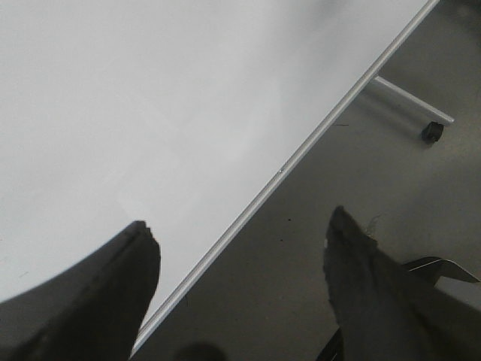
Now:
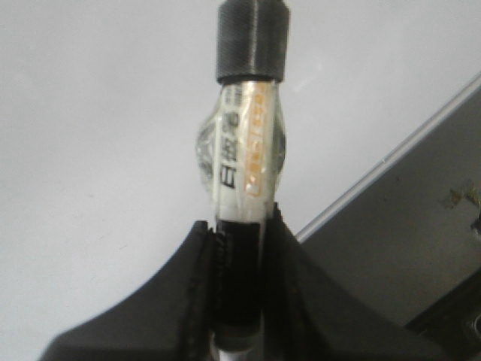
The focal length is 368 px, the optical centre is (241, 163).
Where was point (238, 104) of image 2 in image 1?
out of view
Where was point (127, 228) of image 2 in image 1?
[28, 252]
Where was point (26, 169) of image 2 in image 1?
out of view
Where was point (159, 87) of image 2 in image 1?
[70, 92]
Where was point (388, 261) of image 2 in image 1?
[291, 306]
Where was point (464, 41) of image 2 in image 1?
[322, 74]
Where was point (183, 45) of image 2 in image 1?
[93, 53]
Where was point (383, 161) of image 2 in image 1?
[277, 175]
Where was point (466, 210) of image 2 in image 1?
hidden
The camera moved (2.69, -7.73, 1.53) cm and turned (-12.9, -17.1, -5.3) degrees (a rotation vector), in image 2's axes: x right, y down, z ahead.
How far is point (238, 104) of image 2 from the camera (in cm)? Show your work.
Same point in image 1: out of view, so can't triangulate
Depth by eye ≈ 10.4 cm
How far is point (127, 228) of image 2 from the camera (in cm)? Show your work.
Same point in image 1: (28, 252)
Lens distortion: small
With the camera's turn undone = (28, 252) rotated by (12.9, 17.1, 5.3) degrees = (157, 149)
Parallax in y = 149 - 228 = -79 px
Pixels from centre = 149 - 163 = -14 px
Depth = (focal length × move down - pixels from centre × move ahead) / parallax = (368 × (-7.73) - (-14) × 1.53) / (-79) = (-2844.64 - (-21.42)) / (-79) = -2823.22 / (-79) = 35.7 cm
